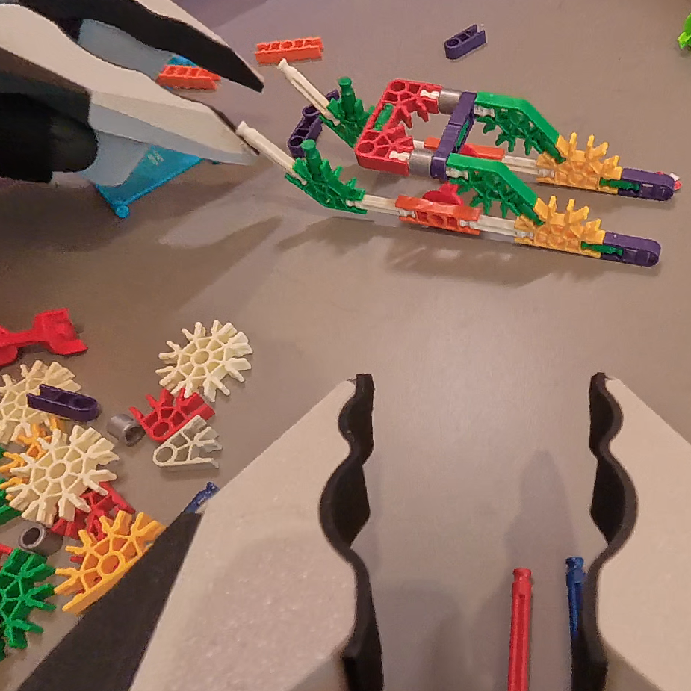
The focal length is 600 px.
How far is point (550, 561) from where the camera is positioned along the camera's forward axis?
18.1cm

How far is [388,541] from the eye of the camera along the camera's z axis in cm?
20.3

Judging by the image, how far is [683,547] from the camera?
0.07 m

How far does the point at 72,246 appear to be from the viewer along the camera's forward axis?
0.34 meters

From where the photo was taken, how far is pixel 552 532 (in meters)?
0.19

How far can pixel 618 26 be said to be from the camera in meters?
0.33

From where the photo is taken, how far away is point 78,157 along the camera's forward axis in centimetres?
29.0

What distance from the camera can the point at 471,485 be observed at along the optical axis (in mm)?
205

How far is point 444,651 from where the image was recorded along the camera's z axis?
17.5cm

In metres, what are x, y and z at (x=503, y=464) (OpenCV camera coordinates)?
(0.057, 0.043, 0.206)

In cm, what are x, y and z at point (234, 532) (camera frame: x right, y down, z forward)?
(-1.5, 2.8, 8.9)
